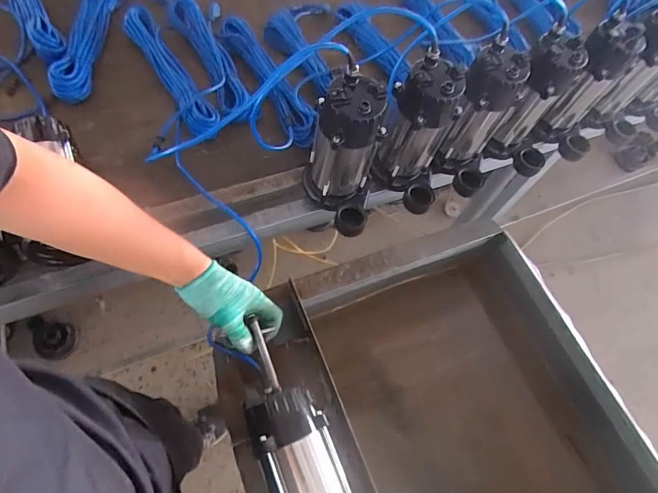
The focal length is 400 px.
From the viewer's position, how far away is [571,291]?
1.551 metres

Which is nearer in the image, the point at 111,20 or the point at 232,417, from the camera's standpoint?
the point at 232,417

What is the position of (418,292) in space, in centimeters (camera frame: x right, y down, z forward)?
(18.0, 9.3, 81.3)

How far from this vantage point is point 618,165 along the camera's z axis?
6.476 feet

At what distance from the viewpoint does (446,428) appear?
78.6cm

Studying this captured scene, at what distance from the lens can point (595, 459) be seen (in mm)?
696

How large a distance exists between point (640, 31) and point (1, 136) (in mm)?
945

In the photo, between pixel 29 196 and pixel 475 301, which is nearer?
pixel 29 196

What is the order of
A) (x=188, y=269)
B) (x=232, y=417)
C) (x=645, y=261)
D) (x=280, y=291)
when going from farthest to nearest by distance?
(x=645, y=261) → (x=280, y=291) → (x=232, y=417) → (x=188, y=269)

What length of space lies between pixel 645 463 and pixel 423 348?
376 millimetres

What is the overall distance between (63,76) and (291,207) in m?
0.483

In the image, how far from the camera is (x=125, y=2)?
0.813 meters

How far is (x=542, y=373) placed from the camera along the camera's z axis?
760 mm

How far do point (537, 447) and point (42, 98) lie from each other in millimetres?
1129

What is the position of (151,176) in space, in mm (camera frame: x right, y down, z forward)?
(-335, -131, 764)

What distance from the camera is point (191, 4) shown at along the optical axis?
2.730 feet

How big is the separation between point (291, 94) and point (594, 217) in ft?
5.064

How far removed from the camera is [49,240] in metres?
0.420

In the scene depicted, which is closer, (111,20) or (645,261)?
(111,20)

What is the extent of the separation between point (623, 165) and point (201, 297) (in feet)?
7.223

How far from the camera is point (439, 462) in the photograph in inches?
30.30

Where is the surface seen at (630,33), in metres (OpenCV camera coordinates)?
(0.529, -0.374, 0.711)

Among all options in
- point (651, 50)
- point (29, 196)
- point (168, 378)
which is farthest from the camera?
point (168, 378)
